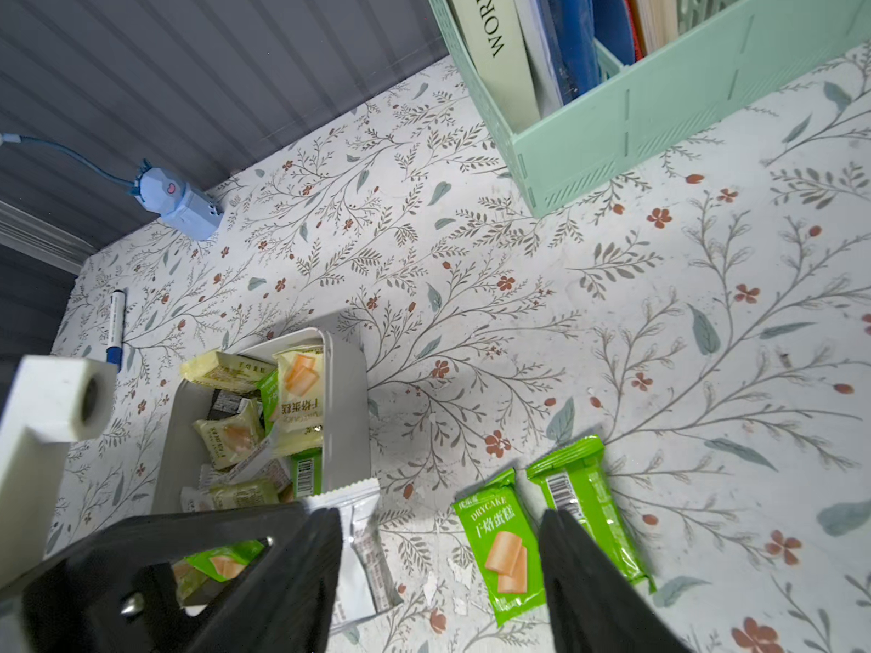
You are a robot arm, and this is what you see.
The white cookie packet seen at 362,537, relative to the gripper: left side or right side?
left
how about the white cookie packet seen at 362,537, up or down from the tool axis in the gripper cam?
down
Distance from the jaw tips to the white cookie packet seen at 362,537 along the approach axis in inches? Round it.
2
